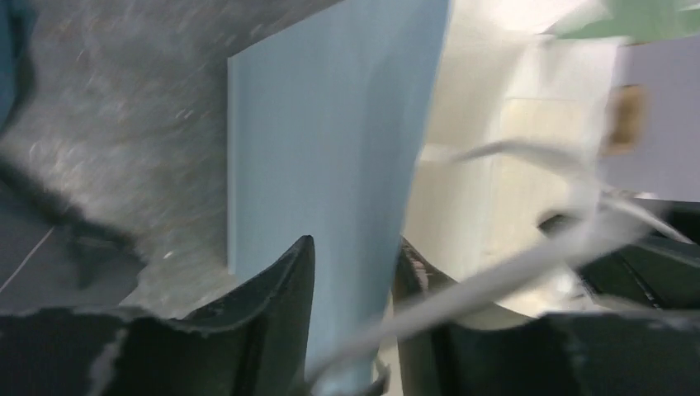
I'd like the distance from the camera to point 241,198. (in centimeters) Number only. 32
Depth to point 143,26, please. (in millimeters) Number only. 290
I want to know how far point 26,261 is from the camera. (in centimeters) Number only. 25
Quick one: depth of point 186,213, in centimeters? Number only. 33
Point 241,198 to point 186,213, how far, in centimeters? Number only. 6
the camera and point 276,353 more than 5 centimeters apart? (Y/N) Y
